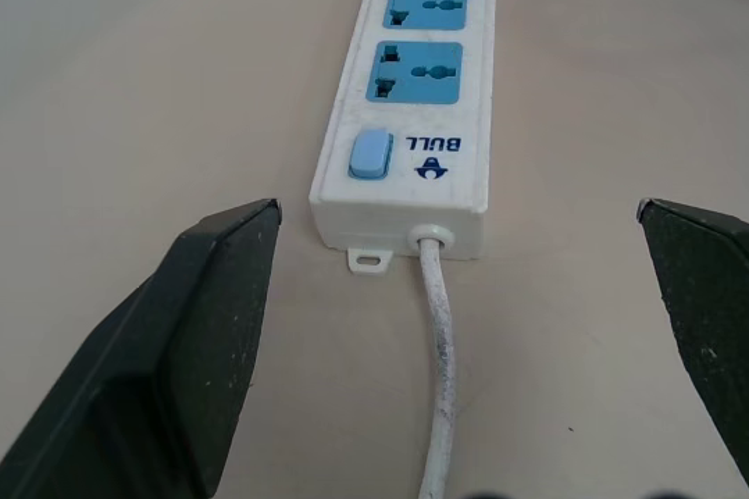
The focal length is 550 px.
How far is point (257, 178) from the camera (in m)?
0.224
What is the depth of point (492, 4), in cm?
21.9
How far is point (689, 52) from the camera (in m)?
0.249
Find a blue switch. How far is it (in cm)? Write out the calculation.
Location: (370, 156)
Edges: (351, 151), (390, 157)
Apparent span = √((390 - 351)² + (157 - 151)²) = 39 px
Real span ≈ 1.2 cm
Distance from the camera = focal length · real span / apparent span = 550 · 1.2 / 39 = 16.9 cm
